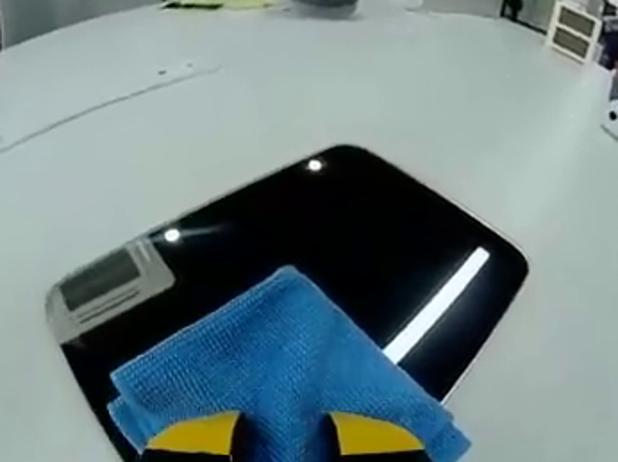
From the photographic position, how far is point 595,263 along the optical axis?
0.217 meters

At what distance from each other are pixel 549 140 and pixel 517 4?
5.921ft

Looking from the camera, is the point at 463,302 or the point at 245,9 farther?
the point at 245,9

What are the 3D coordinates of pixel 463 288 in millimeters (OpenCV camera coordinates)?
(81, 29, 184)

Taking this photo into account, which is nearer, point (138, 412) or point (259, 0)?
point (138, 412)

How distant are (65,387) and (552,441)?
0.221m

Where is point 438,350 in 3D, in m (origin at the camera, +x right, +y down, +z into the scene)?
(0.059, 0.052, 0.156)

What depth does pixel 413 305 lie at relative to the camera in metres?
0.173

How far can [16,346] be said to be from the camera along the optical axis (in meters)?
0.135

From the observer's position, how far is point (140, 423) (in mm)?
107

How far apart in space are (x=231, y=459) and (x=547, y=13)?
222.1 centimetres

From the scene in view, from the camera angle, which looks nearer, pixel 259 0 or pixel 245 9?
pixel 245 9

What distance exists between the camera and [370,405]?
12.0 cm

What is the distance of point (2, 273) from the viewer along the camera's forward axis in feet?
0.539

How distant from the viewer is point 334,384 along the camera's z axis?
0.124m

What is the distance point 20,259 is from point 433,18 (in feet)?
3.300

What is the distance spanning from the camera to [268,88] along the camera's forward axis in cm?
35.8

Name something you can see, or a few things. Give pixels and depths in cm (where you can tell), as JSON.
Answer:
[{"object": "dark mirror", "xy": [379, 232]}, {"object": "blue cleaning cloth", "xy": [279, 384], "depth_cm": 12.0}]
